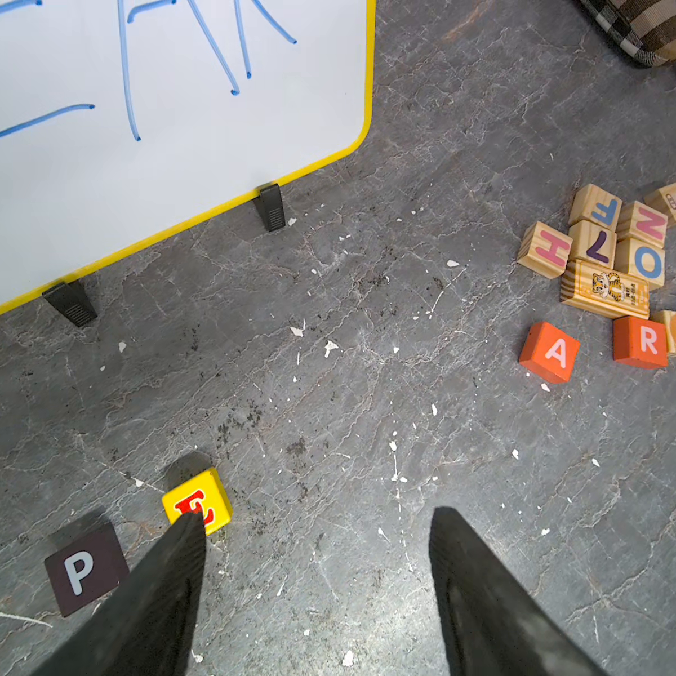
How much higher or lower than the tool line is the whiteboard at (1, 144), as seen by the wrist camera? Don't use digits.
up seventy-eight millimetres

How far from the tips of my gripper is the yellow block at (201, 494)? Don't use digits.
one hundred thirty-seven millimetres

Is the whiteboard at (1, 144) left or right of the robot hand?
left

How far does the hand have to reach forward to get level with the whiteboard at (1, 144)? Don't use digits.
one hundred twenty-one millimetres

